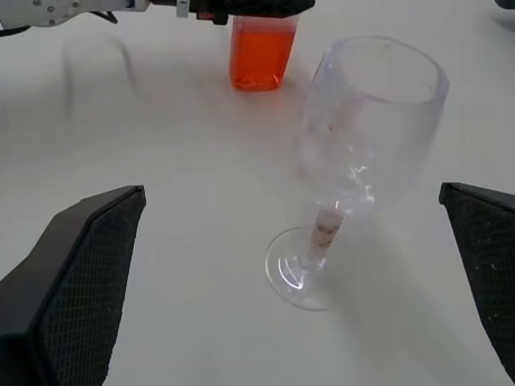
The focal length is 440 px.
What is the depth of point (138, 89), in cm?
44.0
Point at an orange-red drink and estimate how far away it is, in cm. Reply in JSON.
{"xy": [262, 57], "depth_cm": 43.0}
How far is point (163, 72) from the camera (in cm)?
46.3
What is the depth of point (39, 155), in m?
0.367
